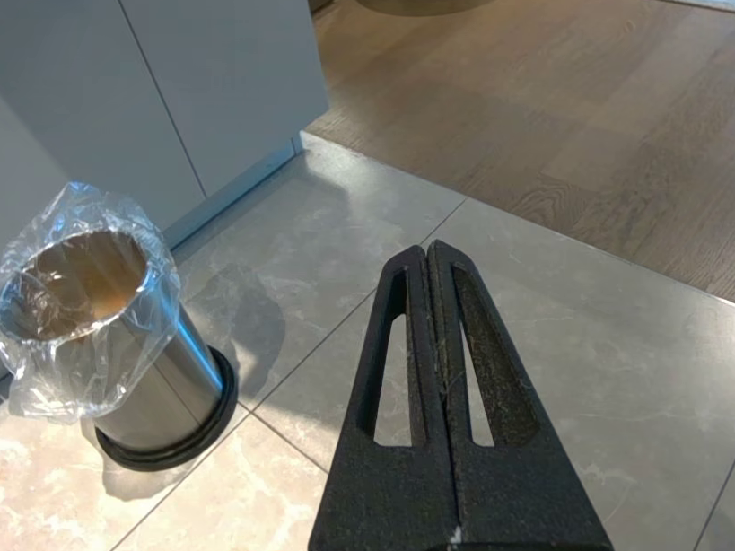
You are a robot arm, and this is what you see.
Question: Which one is closer up, point (529, 137) or point (237, 30)?
Answer: Point (237, 30) sits closer.

Question: Which one is closer up, point (636, 167) or the trash bin at pixel (100, 348)?
Answer: The trash bin at pixel (100, 348) sits closer.

Question: Which one is closer up, point (721, 13) or point (80, 116)?
Answer: Point (80, 116) sits closer.

